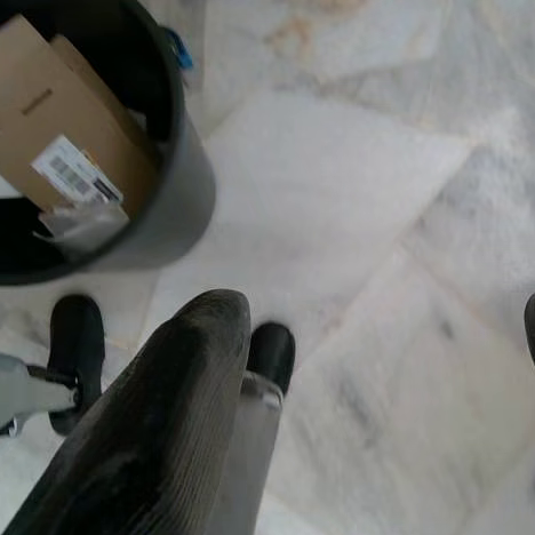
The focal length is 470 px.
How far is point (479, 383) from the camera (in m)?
0.678
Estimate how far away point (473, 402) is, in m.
0.676
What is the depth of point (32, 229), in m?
0.546
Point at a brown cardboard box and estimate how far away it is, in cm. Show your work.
Location: (39, 117)
Edges: (9, 181), (96, 75)
Size in pixels = √((96 − 9)² + (181 − 75)²) = 137 px
True size ≈ 15.1 cm
Distance from the camera = focal length × true size ÷ size in pixels = 470 × 15.1 ÷ 137 = 51.8 cm
